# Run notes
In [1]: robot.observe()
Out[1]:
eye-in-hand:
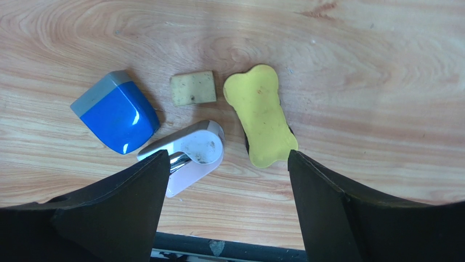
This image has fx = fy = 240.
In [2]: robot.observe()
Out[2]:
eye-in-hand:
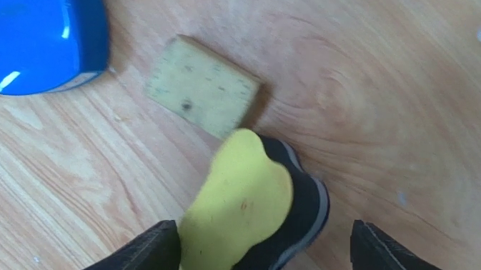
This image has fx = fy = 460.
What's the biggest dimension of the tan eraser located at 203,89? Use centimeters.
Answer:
roughly 3.3cm
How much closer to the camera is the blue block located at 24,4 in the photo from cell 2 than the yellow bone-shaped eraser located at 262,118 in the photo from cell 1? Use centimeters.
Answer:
2.8cm
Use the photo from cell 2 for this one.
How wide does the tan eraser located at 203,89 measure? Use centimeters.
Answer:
roughly 2.2cm
